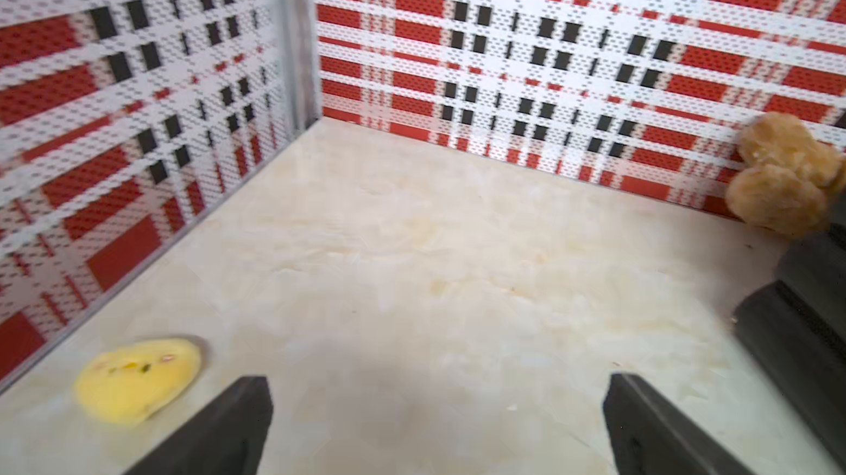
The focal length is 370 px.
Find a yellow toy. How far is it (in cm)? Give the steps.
Position in the image: (134, 377)
Edge pixels: (119, 348), (161, 407)
Span in the image = √((161 - 119)² + (407 - 348)²) = 72 px
Actual span ≈ 4.5 cm
Depth = focal length × actual span / span in the image = 370 × 4.5 / 72 = 23.1 cm
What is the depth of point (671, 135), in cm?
49.1
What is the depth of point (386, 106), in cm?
56.6
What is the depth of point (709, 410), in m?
0.277
